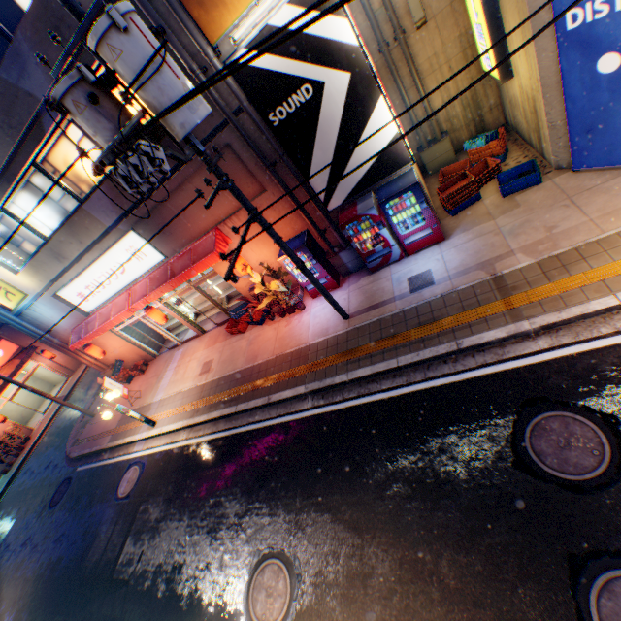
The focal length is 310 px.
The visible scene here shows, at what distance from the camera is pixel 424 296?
820 centimetres

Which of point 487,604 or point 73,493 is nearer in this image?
point 487,604

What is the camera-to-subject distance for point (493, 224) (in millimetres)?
8297

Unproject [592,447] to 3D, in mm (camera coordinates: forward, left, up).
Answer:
(4691, -4259, -2074)

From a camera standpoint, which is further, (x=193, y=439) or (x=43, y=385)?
(x=43, y=385)

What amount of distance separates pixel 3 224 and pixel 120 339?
6420 millimetres

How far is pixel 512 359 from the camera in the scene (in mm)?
6133

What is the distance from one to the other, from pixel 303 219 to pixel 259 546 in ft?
28.6

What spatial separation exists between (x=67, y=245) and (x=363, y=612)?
1385 centimetres

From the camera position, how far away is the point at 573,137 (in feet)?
23.3

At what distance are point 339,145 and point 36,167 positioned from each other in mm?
9295

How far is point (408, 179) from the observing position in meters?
8.16

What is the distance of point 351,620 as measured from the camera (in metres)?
5.14

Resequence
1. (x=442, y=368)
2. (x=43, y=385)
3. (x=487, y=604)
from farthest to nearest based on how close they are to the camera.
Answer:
(x=43, y=385) > (x=442, y=368) > (x=487, y=604)

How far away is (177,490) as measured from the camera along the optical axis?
31.6 feet

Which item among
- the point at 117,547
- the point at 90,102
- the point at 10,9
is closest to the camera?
the point at 90,102

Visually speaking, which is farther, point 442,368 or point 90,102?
point 442,368

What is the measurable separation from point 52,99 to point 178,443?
1021 centimetres

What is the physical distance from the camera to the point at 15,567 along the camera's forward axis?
41.3 feet

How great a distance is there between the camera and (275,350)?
10688mm

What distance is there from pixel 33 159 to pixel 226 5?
24.5 feet

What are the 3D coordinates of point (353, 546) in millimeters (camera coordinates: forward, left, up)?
(5781, -804, -4399)

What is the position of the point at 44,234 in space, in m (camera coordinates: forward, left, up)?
(12.49, 10.72, 3.06)
